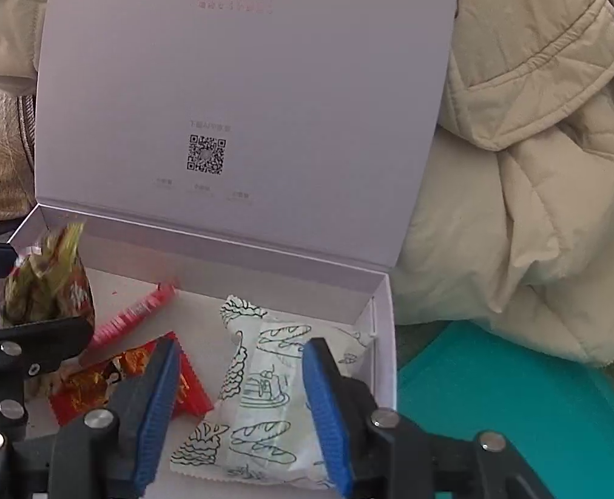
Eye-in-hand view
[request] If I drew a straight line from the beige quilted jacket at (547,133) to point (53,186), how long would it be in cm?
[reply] 32.1 cm
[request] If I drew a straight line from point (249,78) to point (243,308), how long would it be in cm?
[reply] 11.9 cm
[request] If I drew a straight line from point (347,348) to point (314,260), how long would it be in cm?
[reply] 5.2 cm
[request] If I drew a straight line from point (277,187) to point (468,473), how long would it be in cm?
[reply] 15.4 cm
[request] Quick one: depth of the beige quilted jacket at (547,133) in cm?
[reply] 20.7 cm
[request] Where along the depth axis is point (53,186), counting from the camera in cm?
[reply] 18.5 cm
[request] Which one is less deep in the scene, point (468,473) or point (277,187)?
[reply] Point (468,473)
